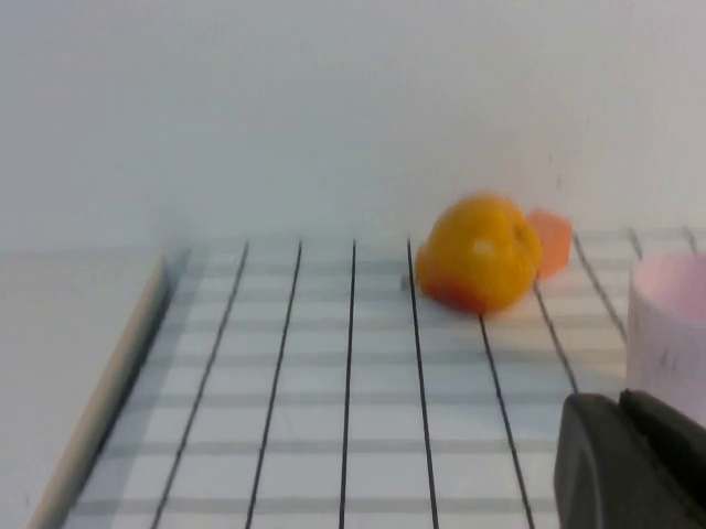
From the lens, the point at (300, 312) is about 51 cm away.
From the point at (330, 358) to the cup at pixel (667, 332) it is 21 cm.
In camera coordinates, the cup at pixel (667, 332) has a depth of 34 cm.
Of the point at (244, 76) and the point at (641, 294), the shallower in depth is the point at (641, 294).
